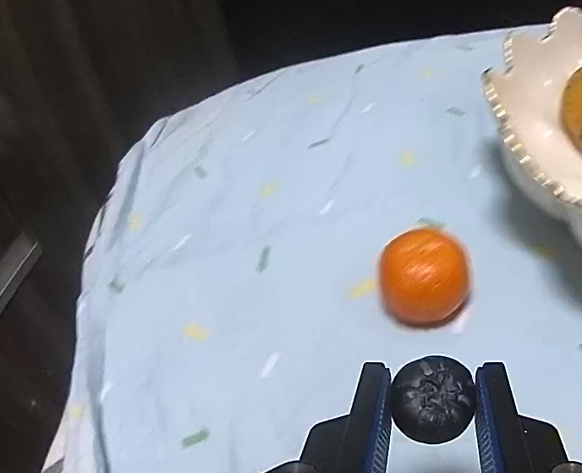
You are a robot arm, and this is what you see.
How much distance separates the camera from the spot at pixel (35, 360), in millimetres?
The depth of the spot at pixel (35, 360) is 526 mm.
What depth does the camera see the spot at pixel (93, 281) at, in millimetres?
The picture puts the spot at pixel (93, 281) at a depth of 320 mm.
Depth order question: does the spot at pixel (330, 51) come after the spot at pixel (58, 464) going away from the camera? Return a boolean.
true
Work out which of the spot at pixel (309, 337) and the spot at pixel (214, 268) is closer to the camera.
Measured from the camera, the closer of the spot at pixel (309, 337) and the spot at pixel (214, 268) is the spot at pixel (309, 337).
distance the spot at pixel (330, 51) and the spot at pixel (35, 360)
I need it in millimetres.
The real-world distance between the spot at pixel (330, 51) and the spot at pixel (35, 360) is approximately 538 mm.
